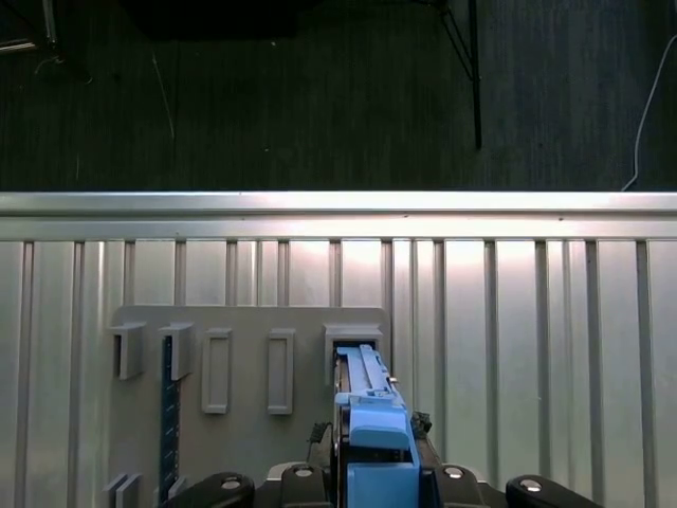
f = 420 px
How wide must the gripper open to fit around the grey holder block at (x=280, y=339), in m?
about 0.018 metres

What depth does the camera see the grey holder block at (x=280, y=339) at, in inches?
about 11.9 inches

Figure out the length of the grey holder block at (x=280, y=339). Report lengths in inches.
about 2.4 inches

